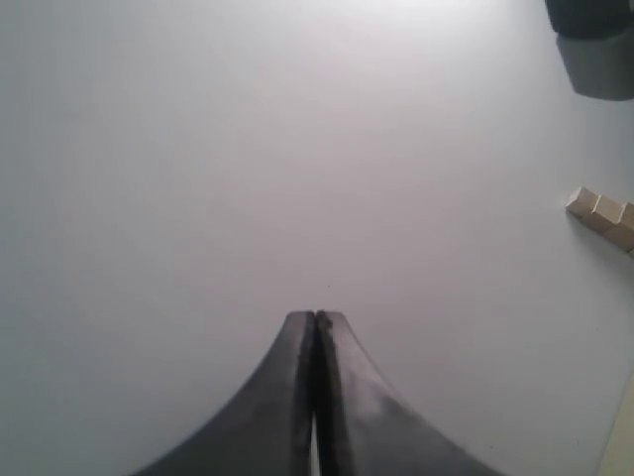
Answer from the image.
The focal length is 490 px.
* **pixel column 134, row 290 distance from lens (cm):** 79
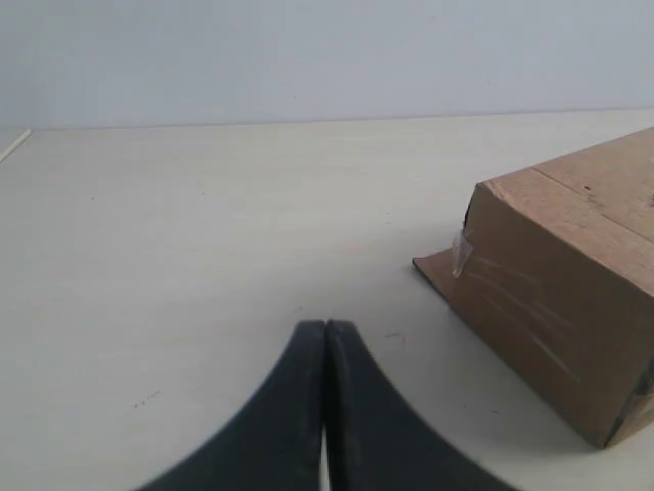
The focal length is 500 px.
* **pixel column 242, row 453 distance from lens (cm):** 7
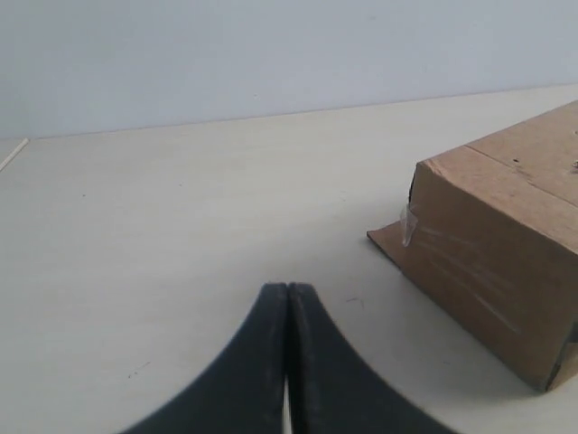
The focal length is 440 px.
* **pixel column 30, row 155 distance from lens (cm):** 59
